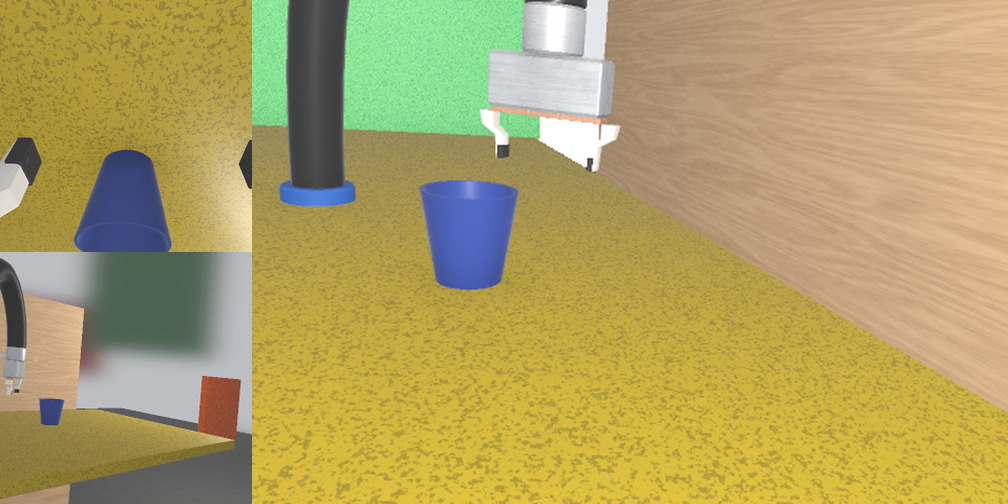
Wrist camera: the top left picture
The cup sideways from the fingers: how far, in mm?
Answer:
left: 12
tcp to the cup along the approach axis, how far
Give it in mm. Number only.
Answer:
27
